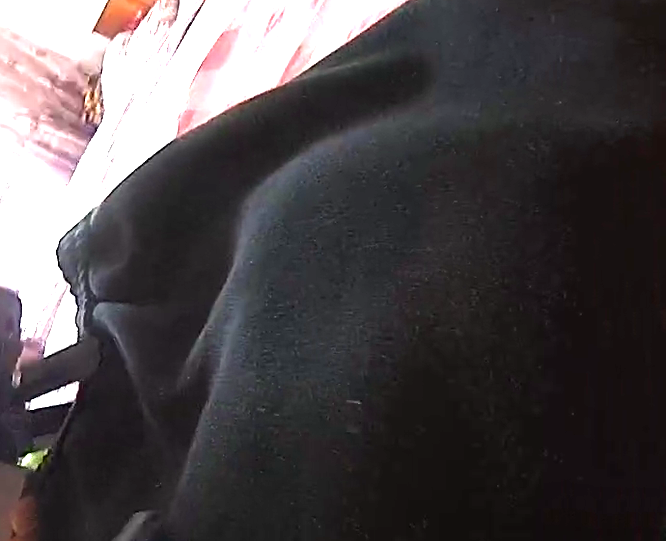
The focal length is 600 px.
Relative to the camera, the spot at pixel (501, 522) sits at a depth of 93 millimetres.
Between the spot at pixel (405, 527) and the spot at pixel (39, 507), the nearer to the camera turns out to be the spot at pixel (405, 527).
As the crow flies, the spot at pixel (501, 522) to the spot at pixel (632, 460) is 26 millimetres.
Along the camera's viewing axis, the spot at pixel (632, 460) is 92 millimetres out.
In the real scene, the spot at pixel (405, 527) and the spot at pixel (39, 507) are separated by 225 millimetres, point to point.
